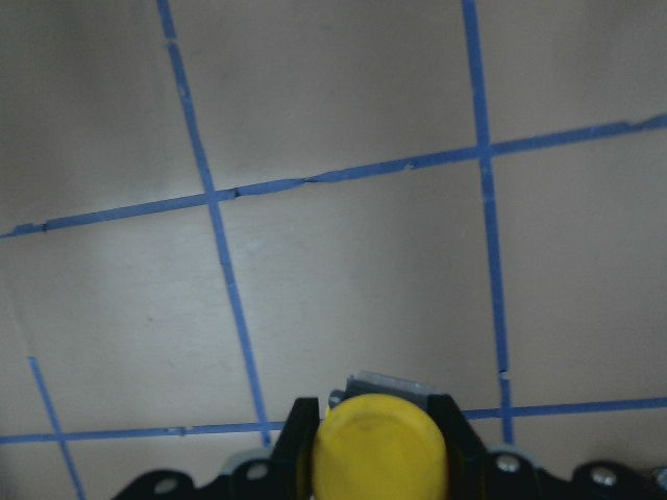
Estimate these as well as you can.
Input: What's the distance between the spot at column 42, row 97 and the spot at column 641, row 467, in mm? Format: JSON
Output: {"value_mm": 642}
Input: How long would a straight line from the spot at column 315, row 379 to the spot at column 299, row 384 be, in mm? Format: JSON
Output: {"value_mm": 17}
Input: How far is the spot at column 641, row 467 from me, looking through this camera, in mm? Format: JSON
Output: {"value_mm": 441}
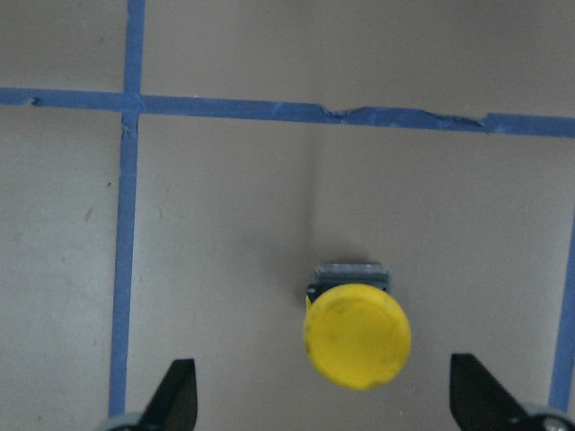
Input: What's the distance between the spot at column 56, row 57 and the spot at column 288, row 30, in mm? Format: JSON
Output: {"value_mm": 131}
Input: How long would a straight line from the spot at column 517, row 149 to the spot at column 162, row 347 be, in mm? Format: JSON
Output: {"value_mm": 217}
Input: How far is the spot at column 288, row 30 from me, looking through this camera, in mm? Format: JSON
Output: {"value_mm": 217}
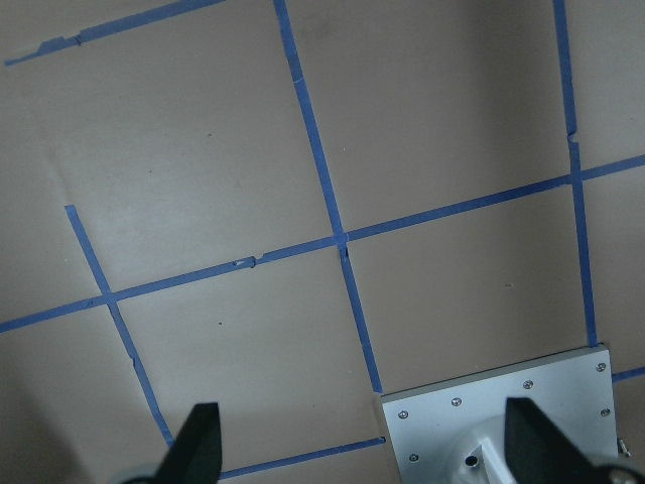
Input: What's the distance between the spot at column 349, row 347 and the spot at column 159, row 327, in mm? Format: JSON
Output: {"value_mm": 202}
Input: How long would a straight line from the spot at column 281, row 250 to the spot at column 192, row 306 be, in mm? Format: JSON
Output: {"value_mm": 111}
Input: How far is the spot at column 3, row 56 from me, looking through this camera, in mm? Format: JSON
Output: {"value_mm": 413}
